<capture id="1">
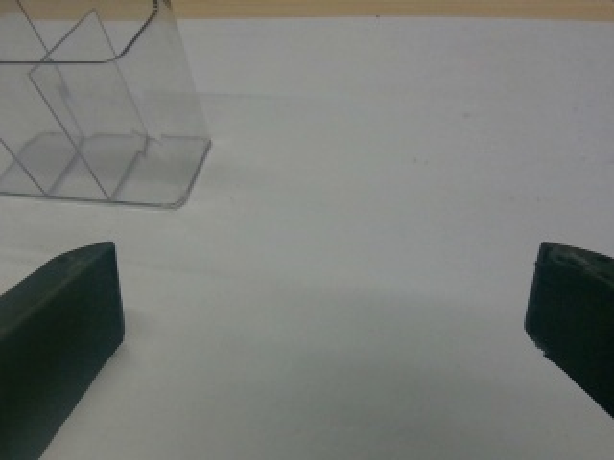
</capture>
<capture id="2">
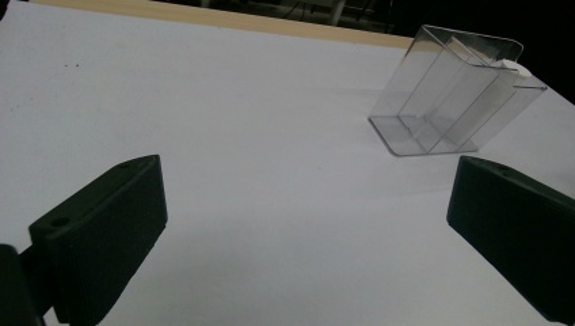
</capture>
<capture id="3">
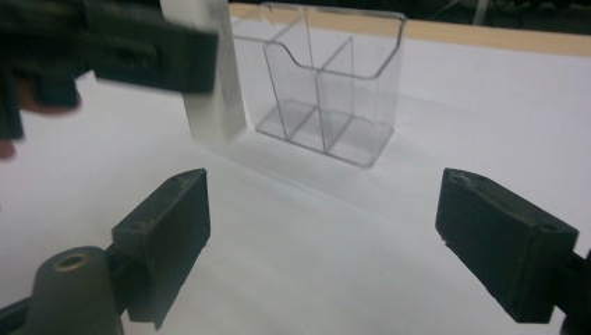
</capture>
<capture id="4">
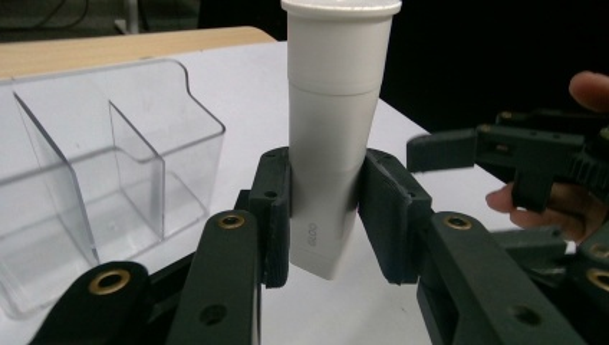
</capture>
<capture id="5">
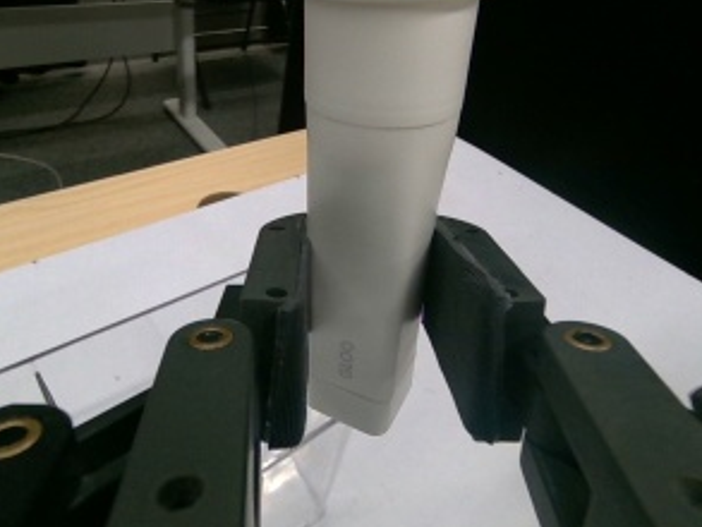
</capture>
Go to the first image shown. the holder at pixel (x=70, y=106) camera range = 0.173m
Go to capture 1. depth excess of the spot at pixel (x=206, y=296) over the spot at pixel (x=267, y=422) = 0.035m
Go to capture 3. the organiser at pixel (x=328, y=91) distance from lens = 0.212m
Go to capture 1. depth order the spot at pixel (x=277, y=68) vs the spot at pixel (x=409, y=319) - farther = The spot at pixel (x=277, y=68)
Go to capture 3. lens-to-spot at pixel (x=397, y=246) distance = 0.205m
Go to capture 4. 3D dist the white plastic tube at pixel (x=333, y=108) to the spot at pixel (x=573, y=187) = 0.178m
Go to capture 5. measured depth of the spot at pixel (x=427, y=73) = 0.076m
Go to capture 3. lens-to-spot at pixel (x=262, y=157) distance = 0.284m
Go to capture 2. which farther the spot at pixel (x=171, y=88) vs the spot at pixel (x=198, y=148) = The spot at pixel (x=171, y=88)
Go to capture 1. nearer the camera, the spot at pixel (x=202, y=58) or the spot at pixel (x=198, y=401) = The spot at pixel (x=198, y=401)
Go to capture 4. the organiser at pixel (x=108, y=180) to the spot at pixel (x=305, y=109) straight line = 0.113m
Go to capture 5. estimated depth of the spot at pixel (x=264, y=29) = 2.422m
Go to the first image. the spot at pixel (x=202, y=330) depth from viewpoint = 0.177m
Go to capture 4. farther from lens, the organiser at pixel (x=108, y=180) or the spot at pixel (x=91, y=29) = The spot at pixel (x=91, y=29)
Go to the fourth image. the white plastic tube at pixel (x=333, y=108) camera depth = 0.081m
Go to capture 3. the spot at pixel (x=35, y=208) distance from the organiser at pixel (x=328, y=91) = 0.293m
